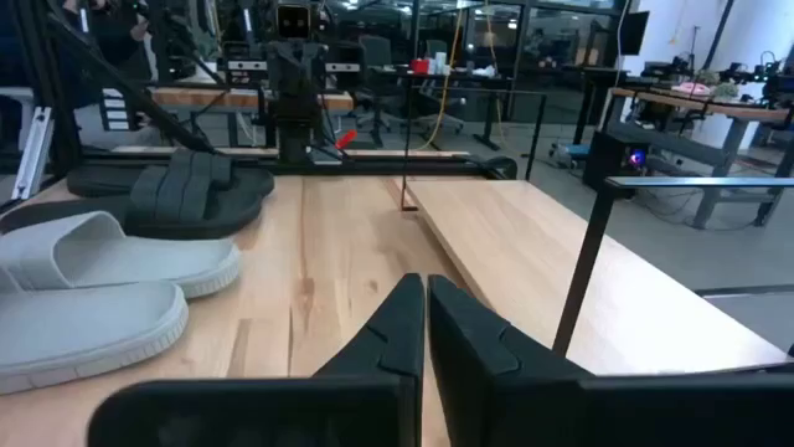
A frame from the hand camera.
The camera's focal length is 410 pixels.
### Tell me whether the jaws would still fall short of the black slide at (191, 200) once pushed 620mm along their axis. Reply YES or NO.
NO.

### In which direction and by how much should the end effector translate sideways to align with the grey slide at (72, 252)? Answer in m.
0.296m left.

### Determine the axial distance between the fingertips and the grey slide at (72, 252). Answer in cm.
22.5cm.

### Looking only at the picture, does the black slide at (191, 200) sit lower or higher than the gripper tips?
Higher.

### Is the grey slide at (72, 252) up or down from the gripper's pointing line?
Down.

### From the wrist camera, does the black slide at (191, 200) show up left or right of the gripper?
Left.

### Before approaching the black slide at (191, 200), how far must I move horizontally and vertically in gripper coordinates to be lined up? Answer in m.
0.250m left, then 0.089m down.

